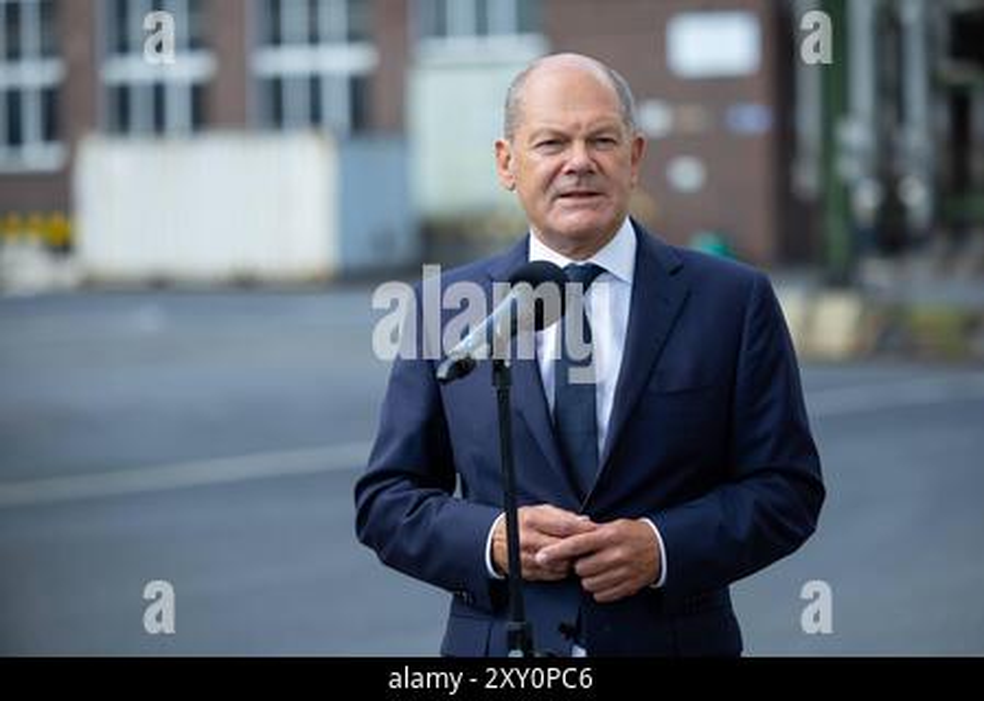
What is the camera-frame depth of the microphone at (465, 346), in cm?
515.9
